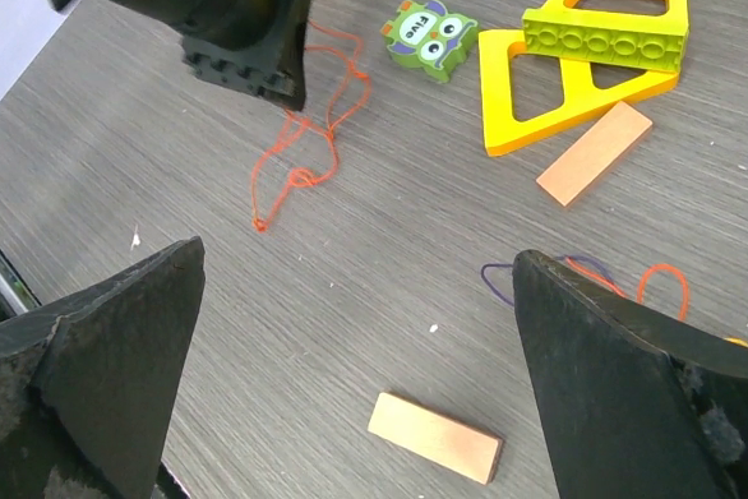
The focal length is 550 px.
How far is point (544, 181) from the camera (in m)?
0.348
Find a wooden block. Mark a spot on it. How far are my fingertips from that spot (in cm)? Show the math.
Where the fingertips would meet: pixel (355, 257), depth ≈ 14.9 cm
Wooden block: pixel (433, 435), depth ≈ 31.7 cm
Ahead = object depth − fingertip depth = 31.7 − 14.9 = 16.8 cm
Right of the fingertips ≈ 4.1 cm
Down from the fingertips ≈ 12.2 cm
Straight-line distance = √(ahead² + right² + down²) = √(16.8² + 4.1² + 12.2²) = 21.2 cm
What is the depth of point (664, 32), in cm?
31.6
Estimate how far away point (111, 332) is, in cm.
9.6
